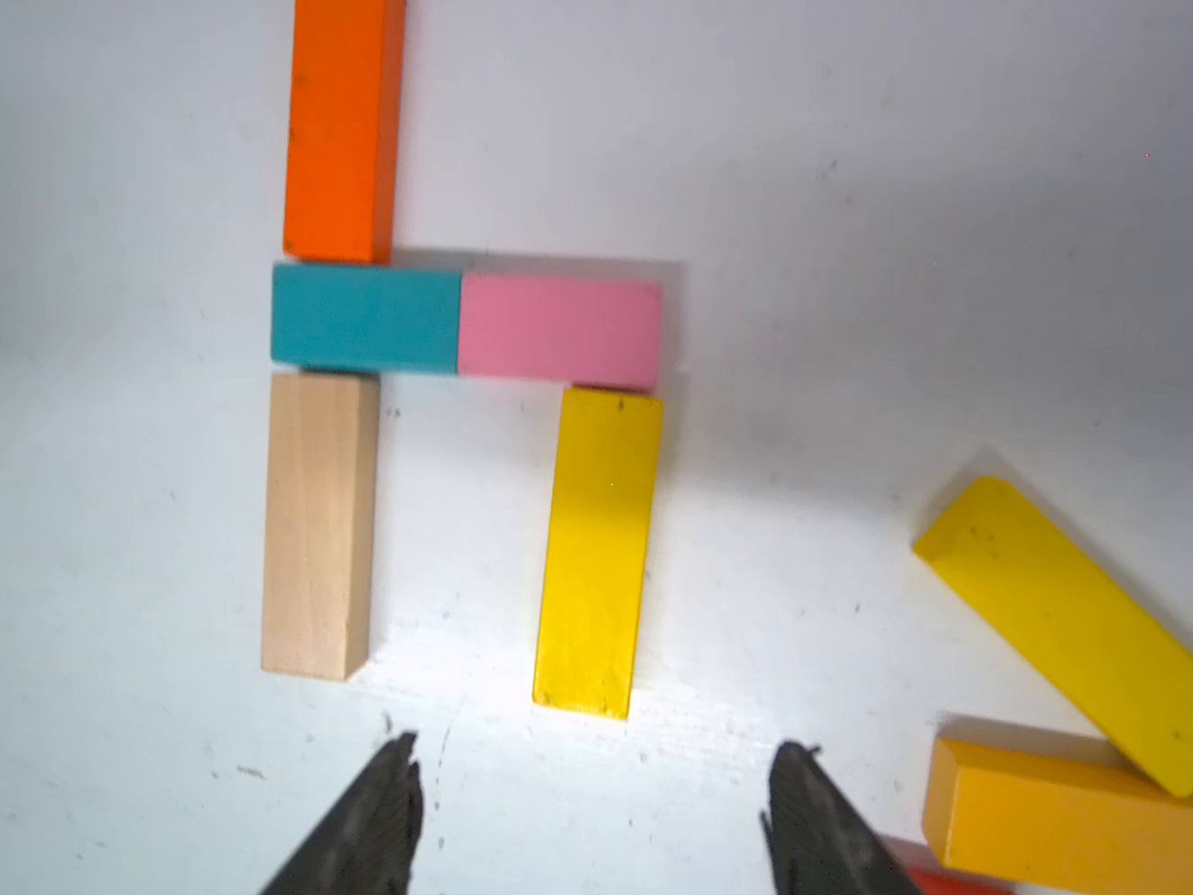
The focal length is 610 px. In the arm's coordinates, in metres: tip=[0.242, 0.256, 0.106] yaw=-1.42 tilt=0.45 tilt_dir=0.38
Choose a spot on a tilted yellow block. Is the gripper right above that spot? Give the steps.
Tilted yellow block: at (1084, 633)
Where the gripper would land: (607, 609)
Gap right in the image ≈ 0.127 m
Gap up in the image ≈ -0.001 m
Image right, in the arm's axes = (cos(yaw), sin(yaw)) = (cos(-1.42), sin(-1.42)) = (0.150, -0.989)
Image up, in the arm's axes = (-sin(yaw), cos(yaw)) = (0.989, 0.150)
Move = gap right × image right + gap up × image up = 0.127 × (0.150, -0.989) + (-0.001) × (0.989, 0.150) = (0.018, -0.126) m
New position = tip + move = (0.242, 0.256) + (0.018, -0.126) = (0.260, 0.130) m
Distance to move = √(0.018² + (-0.126)²) = 0.127 m
Lined up (within 0.02 m)? 0.127 ≥ 0.02, so no
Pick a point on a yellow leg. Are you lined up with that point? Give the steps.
Yellow leg: at (596, 552)
Where the gripper would land: (607, 609)
Gap right in the image ≈ -0.004 m
Gap up in the image ≈ 0.016 m
Image right, in the arm's axes = (cos(yaw), sin(yaw)) = (cos(-1.42), sin(-1.42)) = (0.150, -0.989)
Image up, in the arm's axes = (-sin(yaw), cos(yaw)) = (0.989, 0.150)
Move = gap right × image right + gap up × image up = -0.004 × (0.150, -0.989) + 0.016 × (0.989, 0.150) = (0.015, 0.006) m
New position = tip + move = (0.242, 0.256) + (0.015, 0.006) = (0.257, 0.262) m
Distance to move = √(0.015² + 0.006²) = 0.016 m
Lined up (within 0.02 m)? 0.016 < 0.02, so yes
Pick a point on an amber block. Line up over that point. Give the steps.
Amber block: at (1106, 836)
Where the gripper would land: (607, 609)
Gap right in the image ≈ 0.136 m
Gap up in the image ≈ -0.054 m
Image right, in the arm's axes = (cos(yaw), sin(yaw)) = (cos(-1.42), sin(-1.42)) = (0.150, -0.989)
Image up, in the arm's axes = (-sin(yaw), cos(yaw)) = (0.989, 0.150)
Move = gap right × image right + gap up × image up = 0.136 × (0.150, -0.989) + (-0.054) × (0.989, 0.150) = (-0.033, -0.143) m
New position = tip + move = (0.242, 0.256) + (-0.033, -0.143) = (0.209, 0.113) m
Distance to move = √((-0.033)² + (-0.143)²) = 0.147 m
Lined up already (within 0.02 m)? 0.147 ≥ 0.02, so no
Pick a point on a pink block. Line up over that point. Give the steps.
Pink block: at (560, 330)
Where the gripper would land: (607, 609)
Gap right in the image ≈ -0.014 m
Gap up in the image ≈ 0.075 m
Image right, in the arm's axes = (cos(yaw), sin(yaw)) = (cos(-1.42), sin(-1.42)) = (0.150, -0.989)
Image up, in the arm's axes = (-sin(yaw), cos(yaw)) = (0.989, 0.150)
Move = gap right × image right + gap up × image up = -0.014 × (0.150, -0.989) + 0.075 × (0.989, 0.150) = (0.072, 0.025) m
New position = tip + move = (0.242, 0.256) + (0.072, 0.025) = (0.314, 0.281) m
Distance to move = √(0.072² + 0.025²) = 0.076 m
Lined up already (within 0.02 m)? 0.076 ≥ 0.02, so no
